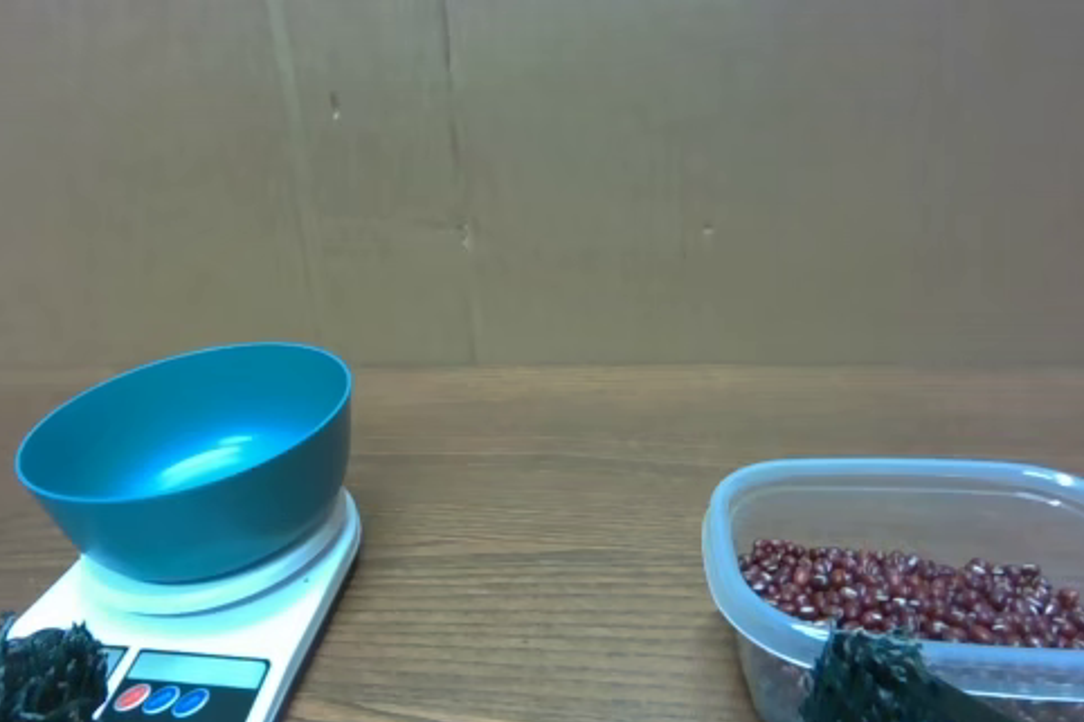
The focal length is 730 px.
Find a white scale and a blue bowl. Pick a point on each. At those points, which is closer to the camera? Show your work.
White scale: at (205, 639), depth ≈ 33.7 cm
Blue bowl: at (185, 464), depth ≈ 43.9 cm
Depths: 33.7 < 43.9
Answer: white scale
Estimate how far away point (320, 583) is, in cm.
36.6
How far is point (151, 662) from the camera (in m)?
0.329
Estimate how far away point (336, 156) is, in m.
0.606
